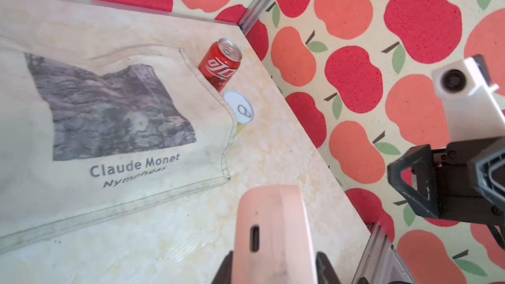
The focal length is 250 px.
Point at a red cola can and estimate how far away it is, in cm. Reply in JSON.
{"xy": [220, 63], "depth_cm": 47.7}
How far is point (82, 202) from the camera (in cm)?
27.9
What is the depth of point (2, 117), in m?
0.221
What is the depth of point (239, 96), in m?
0.529
